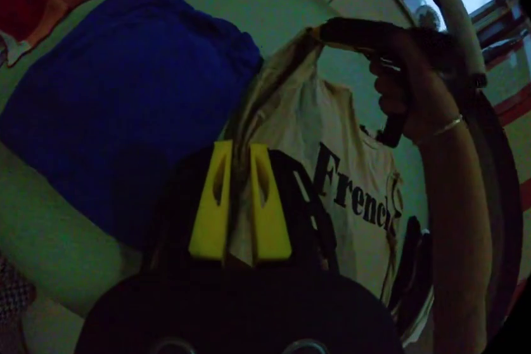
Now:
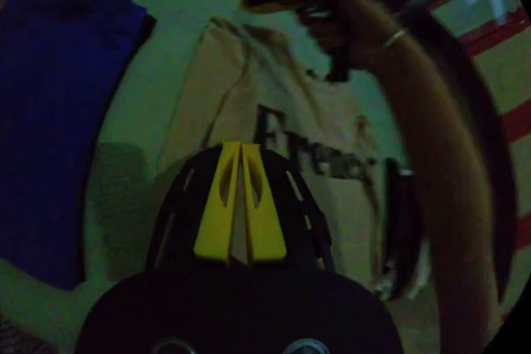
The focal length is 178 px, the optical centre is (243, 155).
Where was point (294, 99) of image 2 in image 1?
[348, 148]
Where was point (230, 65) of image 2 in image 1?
[310, 111]
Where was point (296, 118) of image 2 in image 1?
[347, 163]
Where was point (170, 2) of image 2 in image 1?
[269, 43]
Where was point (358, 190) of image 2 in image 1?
[382, 237]
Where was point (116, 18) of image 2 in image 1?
[236, 46]
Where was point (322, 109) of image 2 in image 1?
[367, 160]
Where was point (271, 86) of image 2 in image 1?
[334, 134]
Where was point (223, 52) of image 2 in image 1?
[307, 99]
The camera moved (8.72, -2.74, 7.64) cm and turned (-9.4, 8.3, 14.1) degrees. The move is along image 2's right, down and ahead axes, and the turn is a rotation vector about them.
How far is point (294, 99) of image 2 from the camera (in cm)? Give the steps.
In image 1: (348, 148)
Lens distortion: too large to triangulate
Depth ≈ 39.7 cm
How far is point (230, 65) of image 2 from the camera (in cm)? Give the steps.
In image 1: (310, 111)
Lens distortion: too large to triangulate
Depth ≈ 30.3 cm
